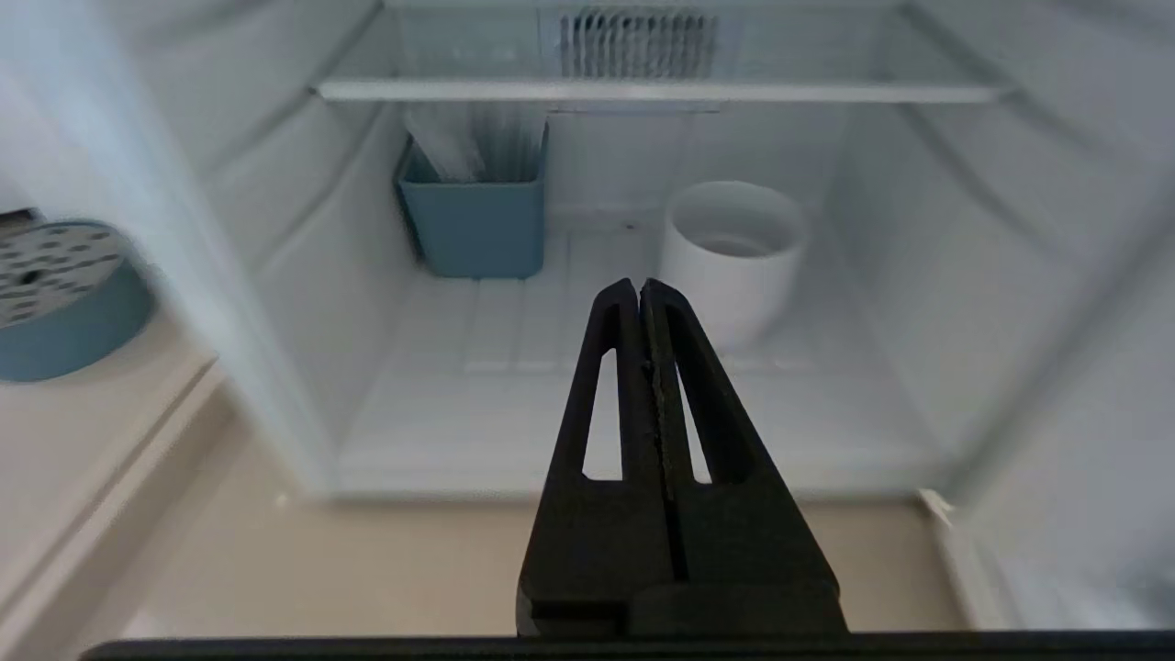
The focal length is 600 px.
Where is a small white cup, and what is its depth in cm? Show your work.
Pixel: (736, 226)
Edges: (663, 243), (793, 284)
Size in the image = sqrt((793 - 663)^2 + (284 - 243)^2) = 136 px
True size: about 7.0 cm
Depth = focal length * true size / size in the image = 600 * 7.0 / 136 = 30.9 cm
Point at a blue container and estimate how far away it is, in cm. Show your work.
Pixel: (475, 221)
Edges: (405, 205), (544, 205)
Size in the image = 544 - 405 = 139 px
True size: about 8.2 cm
Depth = focal length * true size / size in the image = 600 * 8.2 / 139 = 35.4 cm
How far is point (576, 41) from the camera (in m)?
0.358
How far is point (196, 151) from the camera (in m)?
0.193
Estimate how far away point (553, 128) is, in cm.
39.8
